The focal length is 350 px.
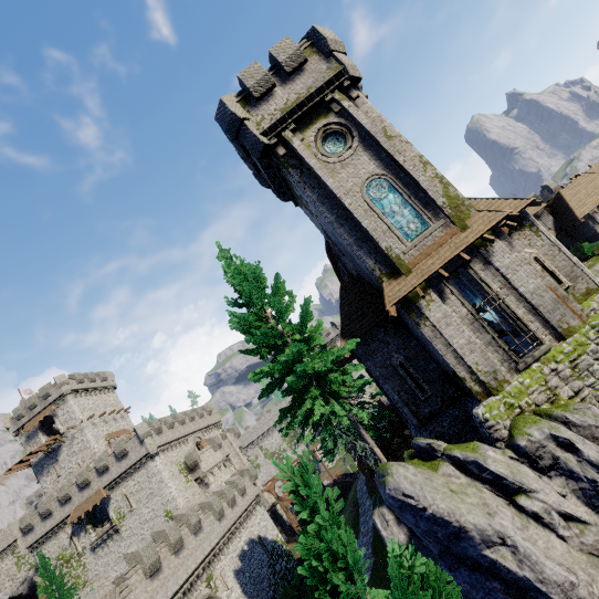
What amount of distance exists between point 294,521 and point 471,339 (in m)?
44.7

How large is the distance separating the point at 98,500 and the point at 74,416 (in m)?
15.1

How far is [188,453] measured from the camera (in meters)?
48.8

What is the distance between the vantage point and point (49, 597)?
136 feet

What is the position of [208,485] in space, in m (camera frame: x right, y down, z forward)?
(-11.88, 24.50, 48.57)

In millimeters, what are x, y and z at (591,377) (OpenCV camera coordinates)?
(11746, 3080, 13680)

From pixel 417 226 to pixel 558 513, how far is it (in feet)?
40.3

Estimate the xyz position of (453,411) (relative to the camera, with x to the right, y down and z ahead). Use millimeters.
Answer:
(7791, 5566, 17565)

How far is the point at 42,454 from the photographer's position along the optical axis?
55083 mm

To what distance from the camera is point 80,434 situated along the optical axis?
54347 millimetres

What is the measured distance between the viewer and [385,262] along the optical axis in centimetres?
1693

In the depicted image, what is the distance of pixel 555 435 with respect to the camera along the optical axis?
1227 centimetres

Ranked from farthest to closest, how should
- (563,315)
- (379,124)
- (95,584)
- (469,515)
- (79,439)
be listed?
(79,439), (95,584), (379,124), (563,315), (469,515)

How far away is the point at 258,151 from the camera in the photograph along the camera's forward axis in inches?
747

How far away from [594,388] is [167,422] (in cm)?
4940

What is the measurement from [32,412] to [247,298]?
57.2 meters

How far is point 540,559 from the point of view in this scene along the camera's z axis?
1068 centimetres

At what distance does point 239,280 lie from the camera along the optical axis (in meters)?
16.6

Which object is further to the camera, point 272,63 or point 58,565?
point 58,565

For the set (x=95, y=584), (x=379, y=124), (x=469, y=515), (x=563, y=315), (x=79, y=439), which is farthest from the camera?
(x=79, y=439)

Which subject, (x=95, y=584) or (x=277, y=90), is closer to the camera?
(x=277, y=90)

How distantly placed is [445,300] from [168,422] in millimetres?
45931

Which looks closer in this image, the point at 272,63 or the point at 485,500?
the point at 485,500
